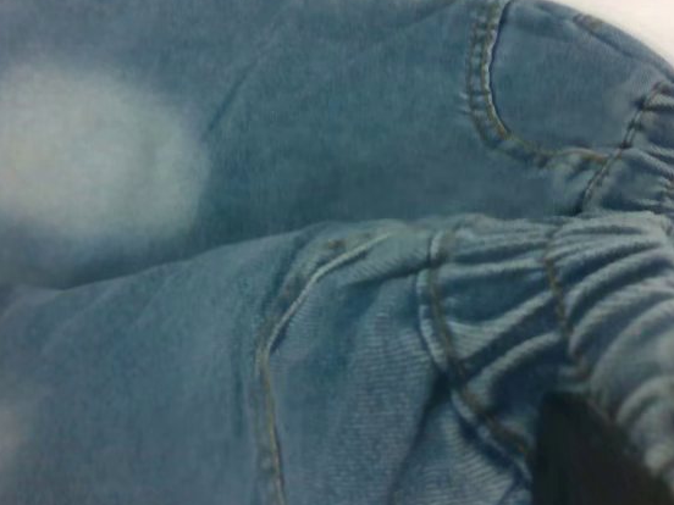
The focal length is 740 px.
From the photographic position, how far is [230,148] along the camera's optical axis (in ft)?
1.134

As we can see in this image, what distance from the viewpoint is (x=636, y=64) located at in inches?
11.62

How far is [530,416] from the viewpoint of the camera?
0.464 ft

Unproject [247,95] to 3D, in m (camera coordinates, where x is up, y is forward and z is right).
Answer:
(0.075, 0.354, -0.043)

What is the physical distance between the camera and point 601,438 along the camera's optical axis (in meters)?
0.108

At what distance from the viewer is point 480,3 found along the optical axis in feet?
1.065

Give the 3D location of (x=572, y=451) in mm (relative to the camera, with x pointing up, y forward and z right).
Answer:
(-28, 105, 32)

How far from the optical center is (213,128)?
0.348 metres

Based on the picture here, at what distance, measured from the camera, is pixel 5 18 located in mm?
410

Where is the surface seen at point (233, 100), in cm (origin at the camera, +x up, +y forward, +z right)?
(7.2, 35.2, -4.9)

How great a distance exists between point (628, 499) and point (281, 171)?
264 millimetres

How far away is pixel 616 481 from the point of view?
0.316ft

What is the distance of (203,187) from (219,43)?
7.7 cm

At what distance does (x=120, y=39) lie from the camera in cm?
38.6

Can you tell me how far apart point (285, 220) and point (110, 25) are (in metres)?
0.152
